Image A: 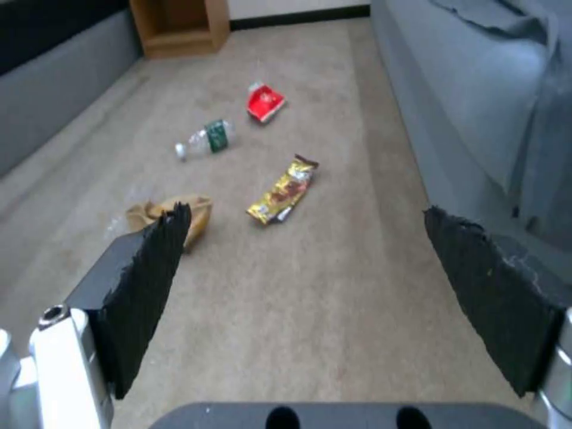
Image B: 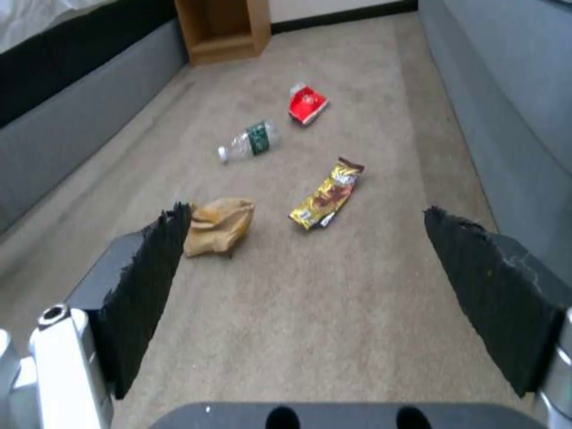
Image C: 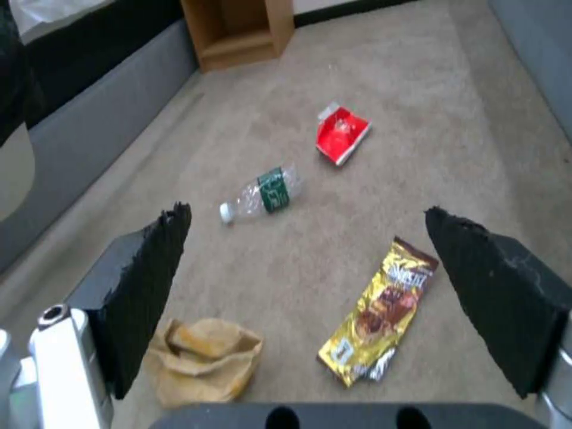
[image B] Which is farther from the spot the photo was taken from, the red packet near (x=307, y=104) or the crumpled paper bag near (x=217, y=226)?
The red packet is deeper.

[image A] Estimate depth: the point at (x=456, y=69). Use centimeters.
Approximately 44.1cm.

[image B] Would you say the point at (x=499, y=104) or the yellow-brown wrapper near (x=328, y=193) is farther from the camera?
That would be the yellow-brown wrapper near (x=328, y=193).

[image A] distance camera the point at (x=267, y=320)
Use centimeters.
Approximately 50.7cm.

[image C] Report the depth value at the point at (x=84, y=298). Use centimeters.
I'd say 7.2cm.

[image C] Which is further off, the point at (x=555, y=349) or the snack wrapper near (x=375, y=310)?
The snack wrapper near (x=375, y=310), by depth.

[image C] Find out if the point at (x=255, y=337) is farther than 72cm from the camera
no

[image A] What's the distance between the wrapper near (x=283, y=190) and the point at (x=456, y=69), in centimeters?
My estimate is 39.8cm.

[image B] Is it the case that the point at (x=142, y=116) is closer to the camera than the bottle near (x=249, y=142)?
no

